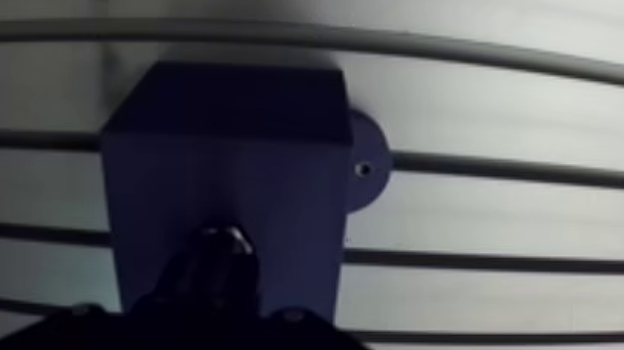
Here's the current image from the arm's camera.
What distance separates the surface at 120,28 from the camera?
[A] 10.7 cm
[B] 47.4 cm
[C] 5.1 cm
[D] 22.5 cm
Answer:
D
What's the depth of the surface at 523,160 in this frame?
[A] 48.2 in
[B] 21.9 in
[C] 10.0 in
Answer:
C
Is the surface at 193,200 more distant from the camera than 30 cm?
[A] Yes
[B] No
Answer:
B
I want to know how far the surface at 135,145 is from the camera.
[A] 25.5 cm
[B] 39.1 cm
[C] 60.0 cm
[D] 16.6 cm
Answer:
D
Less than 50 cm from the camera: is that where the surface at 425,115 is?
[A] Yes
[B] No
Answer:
A
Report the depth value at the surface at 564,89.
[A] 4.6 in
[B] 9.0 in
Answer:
B
